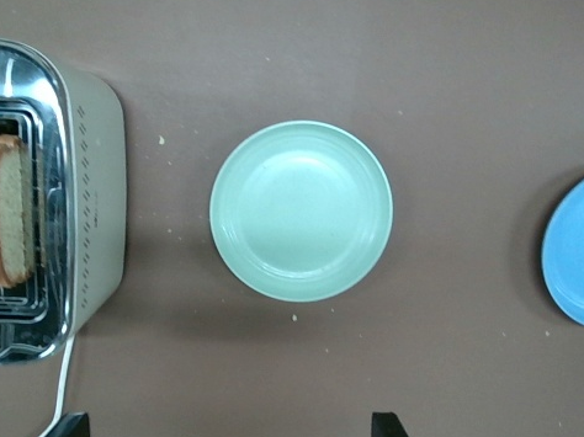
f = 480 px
Input: Not the pixel distance, the real one: how far is the spot at pixel (234, 90) from the spot at pixel (144, 372)?
Output: It's about 13.6 inches.
Input: The spot at pixel (343, 358) is less than 50 inches from camera, true? True or false?
Output: true
Input: So how far away from us is the spot at pixel (462, 172) in this picture?
Output: The camera is 21.8 inches from the spot at pixel (462, 172).
Input: What is the depth value of the spot at pixel (300, 366)?
Output: 22.6 inches or so.
Input: What's the z-distance of the spot at pixel (234, 90) from the camera?
Output: Around 20.4 inches.
